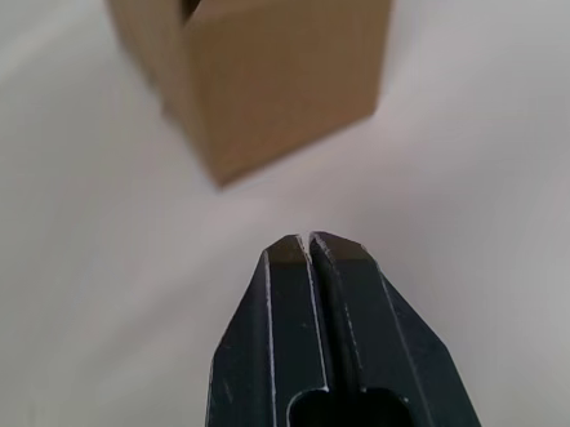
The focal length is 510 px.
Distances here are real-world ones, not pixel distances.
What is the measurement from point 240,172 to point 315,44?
50 millimetres

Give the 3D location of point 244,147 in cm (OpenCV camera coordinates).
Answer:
(-1.4, -2.2, 16.9)

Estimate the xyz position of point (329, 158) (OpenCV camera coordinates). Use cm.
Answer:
(1.6, -2.0, 18.3)

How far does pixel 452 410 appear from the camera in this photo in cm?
5.8

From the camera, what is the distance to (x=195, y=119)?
16.0 centimetres

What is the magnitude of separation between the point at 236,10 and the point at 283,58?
0.075 ft

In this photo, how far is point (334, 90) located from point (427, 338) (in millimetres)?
119

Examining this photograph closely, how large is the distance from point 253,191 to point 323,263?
10.4 cm

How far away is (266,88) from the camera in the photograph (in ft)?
0.507

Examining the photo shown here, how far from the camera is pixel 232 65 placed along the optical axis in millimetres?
142

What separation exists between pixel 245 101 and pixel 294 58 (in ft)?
0.063

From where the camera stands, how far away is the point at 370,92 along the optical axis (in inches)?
7.15

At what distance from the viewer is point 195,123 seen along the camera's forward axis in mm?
163

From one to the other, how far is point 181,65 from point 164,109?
0.206 ft

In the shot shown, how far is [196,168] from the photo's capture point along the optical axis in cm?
18.9

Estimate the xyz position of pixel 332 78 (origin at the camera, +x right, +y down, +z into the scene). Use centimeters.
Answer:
(1.5, -4.3, 16.5)

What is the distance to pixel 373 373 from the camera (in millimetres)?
60

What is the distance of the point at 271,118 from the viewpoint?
0.542 feet
